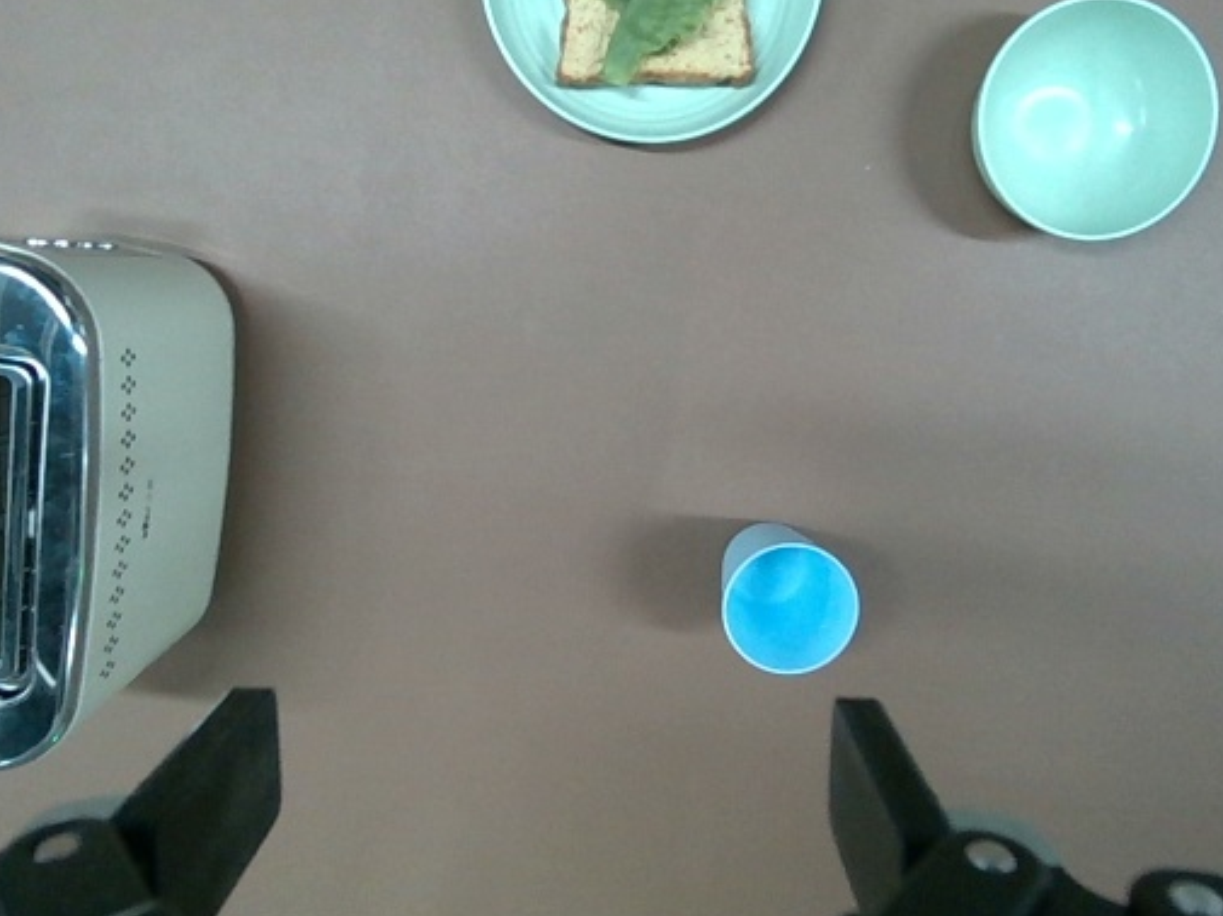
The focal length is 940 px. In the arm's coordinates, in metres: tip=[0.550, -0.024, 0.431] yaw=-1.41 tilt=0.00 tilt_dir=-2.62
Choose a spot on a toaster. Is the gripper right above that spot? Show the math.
Toaster: at (35, 384)
Spot straight below the gripper: (599, 428)
Gap right in the image: about -0.246 m
Gap up in the image: about 0.048 m
Image right, in the arm's axes = (cos(yaw), sin(yaw)) = (cos(-1.41), sin(-1.41)) = (0.160, -0.987)
Image up, in the arm's axes = (-sin(yaw), cos(yaw)) = (0.987, 0.160)
Move = gap right * image right + gap up * image up = -0.246 * (0.160, -0.987) + 0.048 * (0.987, 0.160) = (0.008, 0.250) m
Goal = tip + move = (0.550, -0.024) + (0.008, 0.250) = (0.558, 0.226) m
Length of the move = sqrt(0.008^2 + 0.250^2) = 0.250 m
Lined up (within 0.02 m)? 0.250 >= 0.02, so no
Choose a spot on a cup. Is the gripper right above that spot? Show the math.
Cup: at (788, 594)
Spot straight below the gripper: (599, 428)
Gap right in the image: about 0.117 m
Gap up in the image: about -0.105 m
Image right, in the arm's axes = (cos(yaw), sin(yaw)) = (cos(-1.41), sin(-1.41)) = (0.160, -0.987)
Image up, in the arm's axes = (-sin(yaw), cos(yaw)) = (0.987, 0.160)
Move = gap right * image right + gap up * image up = 0.117 * (0.160, -0.987) + (-0.105) * (0.987, 0.160) = (-0.085, -0.132) m
Goal = tip + move = (0.550, -0.024) + (-0.085, -0.132) = (0.465, -0.156) m
Length of the move = sqrt((-0.085)^2 + (-0.132)^2) = 0.157 m
Lined up (within 0.02 m)? 0.157 >= 0.02, so no
